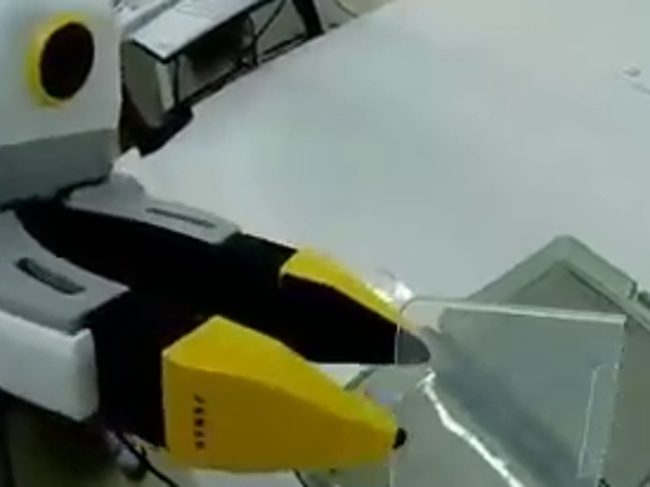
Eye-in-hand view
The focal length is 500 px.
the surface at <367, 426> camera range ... 0.10 m
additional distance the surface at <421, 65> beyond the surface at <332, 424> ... 0.53 m
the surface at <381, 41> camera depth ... 0.72 m
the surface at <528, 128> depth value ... 0.46 m
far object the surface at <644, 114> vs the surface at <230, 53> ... The surface at <230, 53>
